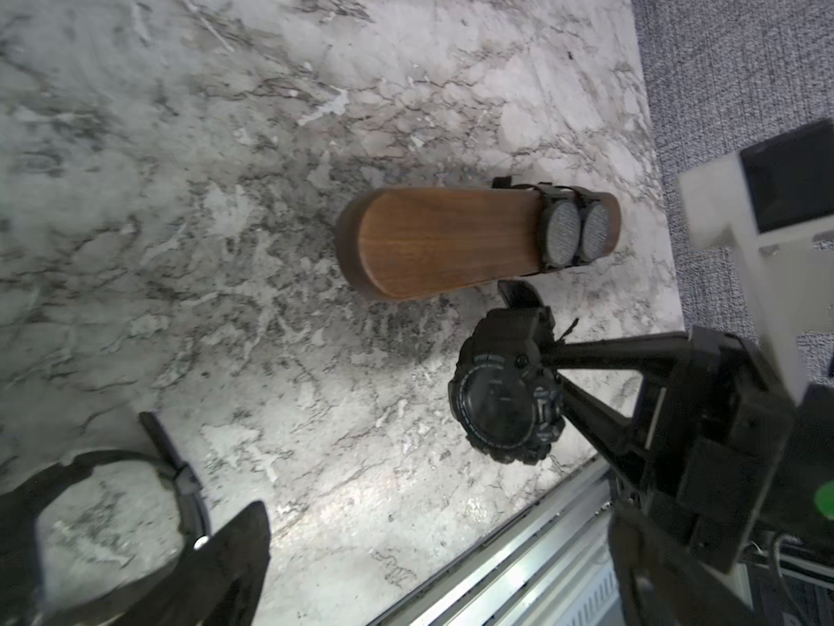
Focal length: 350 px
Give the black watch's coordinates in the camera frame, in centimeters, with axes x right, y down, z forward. (3.1, 3.0, 15.0)
